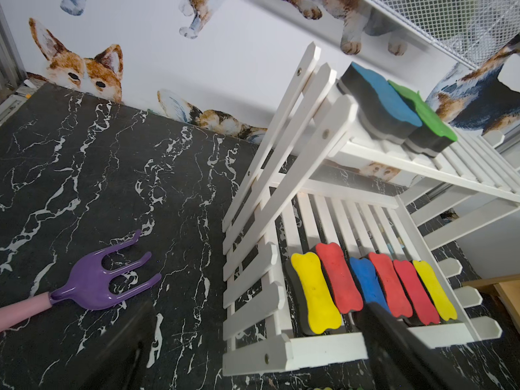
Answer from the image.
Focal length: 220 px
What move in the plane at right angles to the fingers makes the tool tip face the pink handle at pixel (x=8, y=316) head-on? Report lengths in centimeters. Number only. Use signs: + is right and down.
-25.5, 11.9
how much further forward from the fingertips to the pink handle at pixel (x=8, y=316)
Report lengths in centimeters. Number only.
8.1
